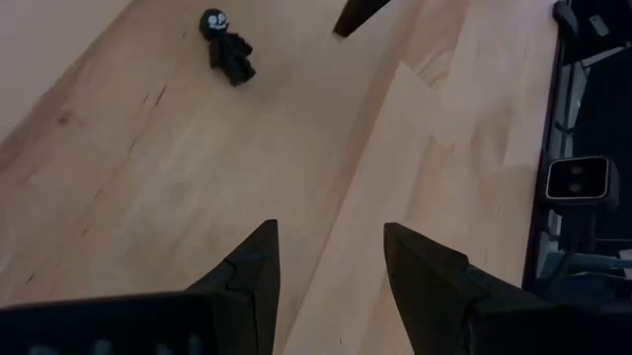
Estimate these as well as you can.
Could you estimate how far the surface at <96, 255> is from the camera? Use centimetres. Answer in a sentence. As far as I can tell, the surface at <96, 255> is 12.2 cm from the camera.
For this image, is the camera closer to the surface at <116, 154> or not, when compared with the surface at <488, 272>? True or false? true
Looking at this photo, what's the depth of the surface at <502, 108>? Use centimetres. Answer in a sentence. Seen from the camera, the surface at <502, 108> lies at a depth of 29.5 cm.
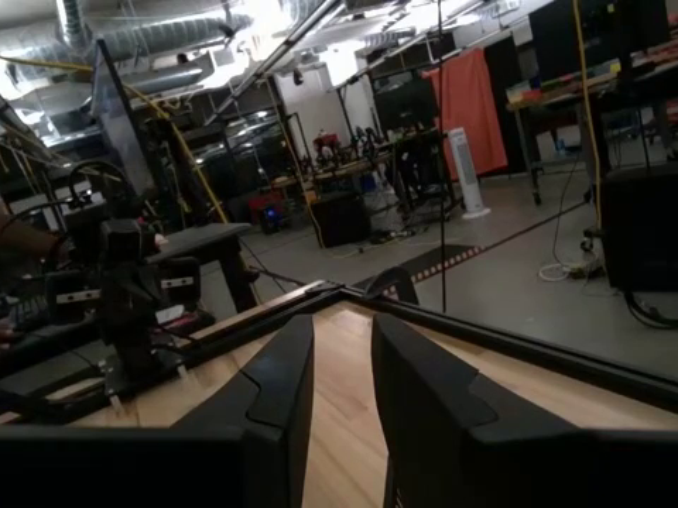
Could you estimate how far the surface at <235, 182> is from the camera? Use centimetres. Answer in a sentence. As far as I can tell, the surface at <235, 182> is 586.8 cm from the camera.
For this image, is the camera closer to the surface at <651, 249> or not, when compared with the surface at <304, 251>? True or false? true
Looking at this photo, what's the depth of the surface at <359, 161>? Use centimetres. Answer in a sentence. Seen from the camera, the surface at <359, 161> lies at a depth of 530.8 cm.
